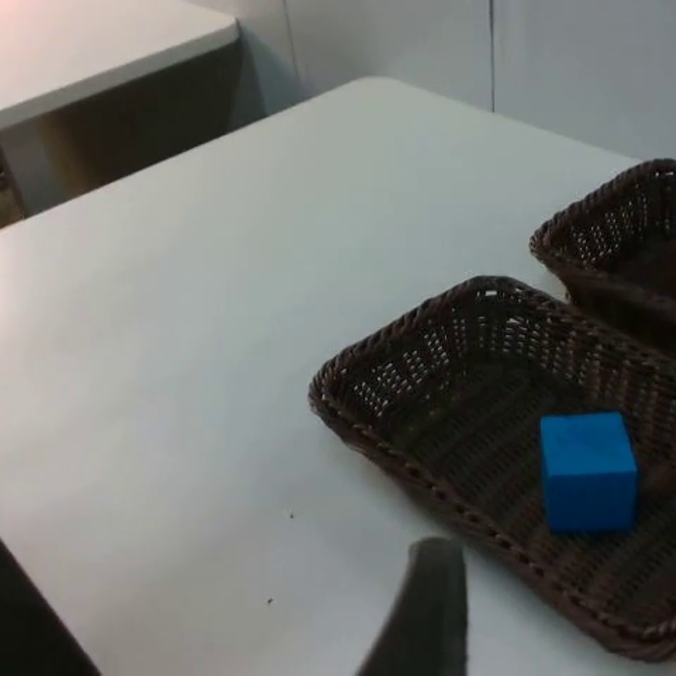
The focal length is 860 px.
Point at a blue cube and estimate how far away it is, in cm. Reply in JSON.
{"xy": [589, 457], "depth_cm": 49.3}
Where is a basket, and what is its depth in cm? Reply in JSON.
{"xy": [441, 395], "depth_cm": 61.7}
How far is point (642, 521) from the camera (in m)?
0.517
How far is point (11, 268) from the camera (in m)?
0.828
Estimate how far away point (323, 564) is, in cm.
52.7
